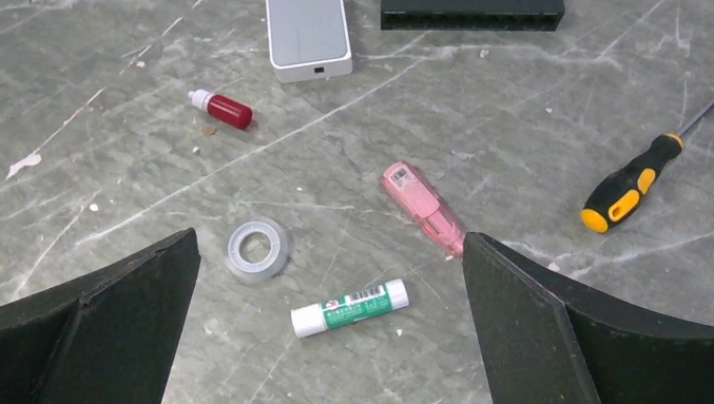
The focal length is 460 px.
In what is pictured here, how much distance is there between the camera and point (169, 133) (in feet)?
1.287

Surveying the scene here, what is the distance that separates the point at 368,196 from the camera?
1.198 feet

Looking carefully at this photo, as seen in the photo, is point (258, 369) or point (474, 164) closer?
point (258, 369)

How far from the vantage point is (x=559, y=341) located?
0.276ft

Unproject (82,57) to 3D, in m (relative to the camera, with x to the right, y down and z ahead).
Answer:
(-0.263, -0.138, 0.425)

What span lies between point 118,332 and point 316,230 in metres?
0.260

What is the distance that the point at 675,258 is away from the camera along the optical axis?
340 mm

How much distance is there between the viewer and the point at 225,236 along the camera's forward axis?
0.359 metres

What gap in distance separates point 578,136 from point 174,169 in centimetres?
33.6

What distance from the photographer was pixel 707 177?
0.360 metres

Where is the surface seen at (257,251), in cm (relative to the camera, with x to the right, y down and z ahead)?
(-7.7, 3.8, 35.4)

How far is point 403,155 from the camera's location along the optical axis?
376mm

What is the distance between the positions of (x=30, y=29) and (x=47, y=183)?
17.8 cm

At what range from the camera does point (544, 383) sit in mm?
91

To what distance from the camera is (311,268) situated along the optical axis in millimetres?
348

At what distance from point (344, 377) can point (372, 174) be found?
0.505ft

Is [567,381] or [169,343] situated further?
[169,343]

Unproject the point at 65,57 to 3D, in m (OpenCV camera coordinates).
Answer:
(-0.280, -0.139, 0.426)

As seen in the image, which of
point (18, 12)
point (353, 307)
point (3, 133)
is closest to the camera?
point (353, 307)

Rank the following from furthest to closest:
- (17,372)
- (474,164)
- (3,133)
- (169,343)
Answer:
(3,133)
(474,164)
(169,343)
(17,372)

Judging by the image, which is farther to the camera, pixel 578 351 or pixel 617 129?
pixel 617 129

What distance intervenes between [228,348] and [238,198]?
0.377 feet

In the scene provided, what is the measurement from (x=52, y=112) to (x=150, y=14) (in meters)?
0.131
